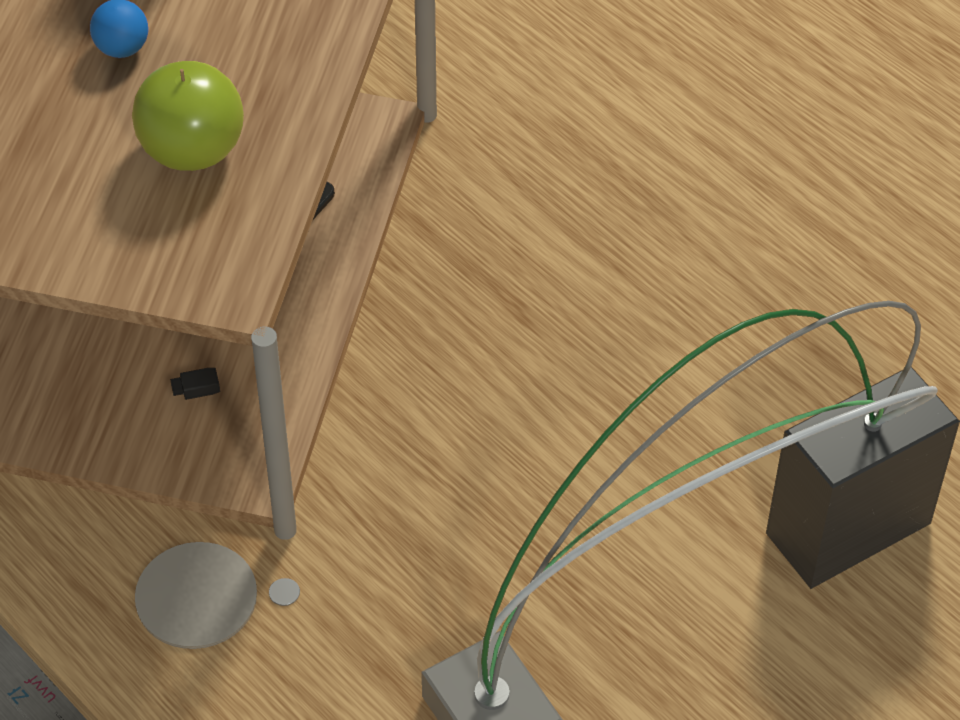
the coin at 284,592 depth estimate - 179 cm
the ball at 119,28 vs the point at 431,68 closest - The ball at 119,28
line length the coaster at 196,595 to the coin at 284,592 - 7 cm
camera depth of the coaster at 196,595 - 178 cm
